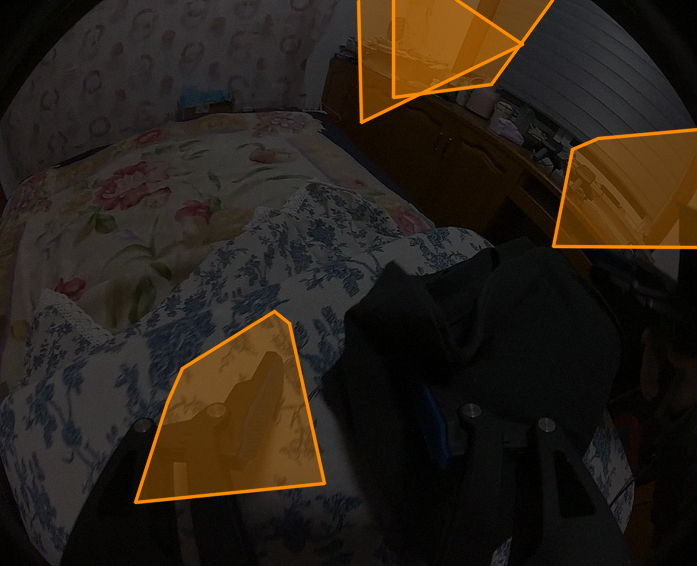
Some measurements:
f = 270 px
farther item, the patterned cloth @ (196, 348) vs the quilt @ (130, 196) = The quilt.
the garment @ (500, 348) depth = 131mm.
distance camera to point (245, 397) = 82mm.
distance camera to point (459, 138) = 985mm.
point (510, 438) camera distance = 62mm.
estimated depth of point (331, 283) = 171mm.
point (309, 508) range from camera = 92mm.
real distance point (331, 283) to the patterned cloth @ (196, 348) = 92mm.
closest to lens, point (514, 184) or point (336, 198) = Point (336, 198).
